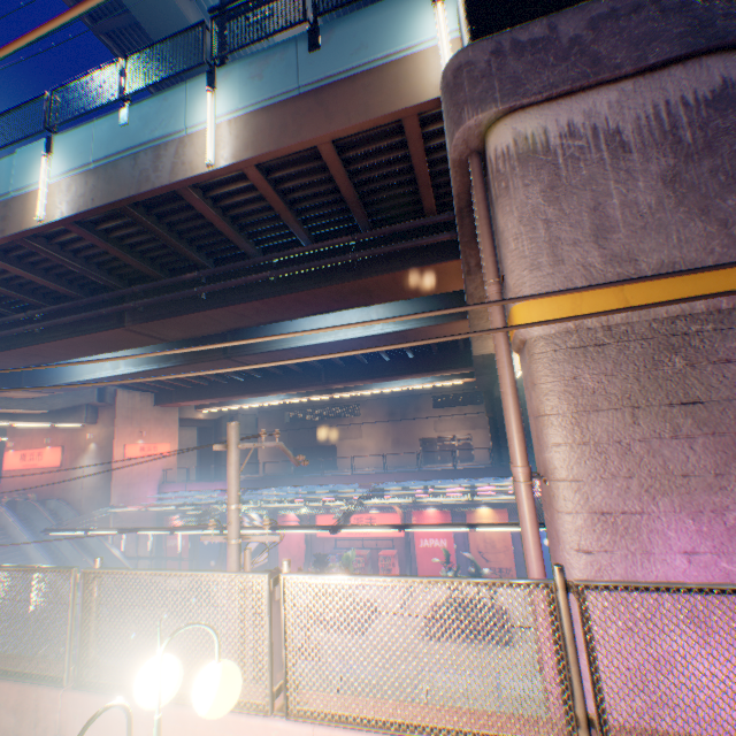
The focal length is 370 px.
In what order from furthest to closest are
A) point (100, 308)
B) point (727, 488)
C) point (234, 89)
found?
point (100, 308), point (234, 89), point (727, 488)

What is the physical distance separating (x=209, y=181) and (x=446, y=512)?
23.2m

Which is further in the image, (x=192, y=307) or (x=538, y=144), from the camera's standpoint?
(x=192, y=307)

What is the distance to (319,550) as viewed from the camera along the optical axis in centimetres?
2692

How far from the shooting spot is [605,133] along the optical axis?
4.89 metres

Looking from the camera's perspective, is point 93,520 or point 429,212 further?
point 93,520

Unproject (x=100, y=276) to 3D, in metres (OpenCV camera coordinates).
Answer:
(-8.49, -2.90, 11.69)

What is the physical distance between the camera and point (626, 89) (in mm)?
4906

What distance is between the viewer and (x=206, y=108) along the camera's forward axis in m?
8.16

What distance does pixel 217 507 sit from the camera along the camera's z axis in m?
17.7

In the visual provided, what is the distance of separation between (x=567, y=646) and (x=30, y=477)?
1621 inches

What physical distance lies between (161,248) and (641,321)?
12.0 m

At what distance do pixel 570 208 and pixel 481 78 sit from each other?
2.48 metres

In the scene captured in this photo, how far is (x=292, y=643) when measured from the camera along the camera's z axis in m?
3.37

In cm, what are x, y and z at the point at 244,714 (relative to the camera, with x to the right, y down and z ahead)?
(-116, 325, 345)

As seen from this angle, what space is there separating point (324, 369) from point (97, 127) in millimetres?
20425

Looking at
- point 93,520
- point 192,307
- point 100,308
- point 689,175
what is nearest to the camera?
point 689,175

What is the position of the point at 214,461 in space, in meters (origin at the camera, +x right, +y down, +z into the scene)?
(-17.27, 10.55, 41.41)

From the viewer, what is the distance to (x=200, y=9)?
59.1 ft

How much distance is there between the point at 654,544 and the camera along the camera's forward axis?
4.07 metres

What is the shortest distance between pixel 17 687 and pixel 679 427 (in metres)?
8.12

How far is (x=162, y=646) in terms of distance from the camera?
2195mm

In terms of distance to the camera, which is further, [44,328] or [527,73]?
[44,328]
